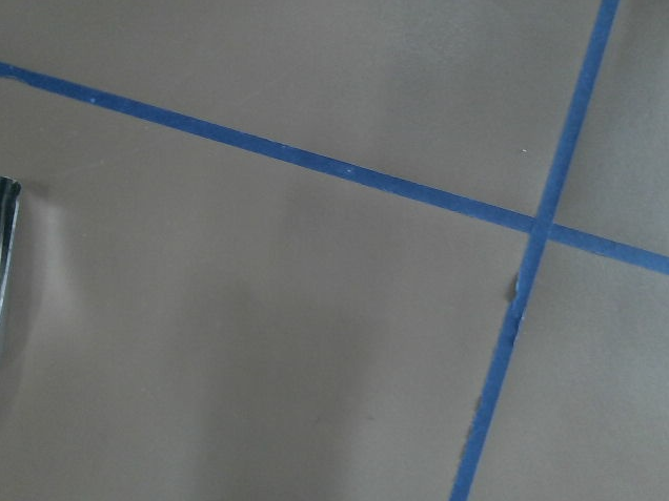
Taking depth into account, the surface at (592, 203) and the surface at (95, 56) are 12.5 inches apart.
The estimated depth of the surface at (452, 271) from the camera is 11.3 inches.
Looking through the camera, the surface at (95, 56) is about 12.1 inches away.
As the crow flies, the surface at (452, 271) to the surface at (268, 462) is 6.3 inches.
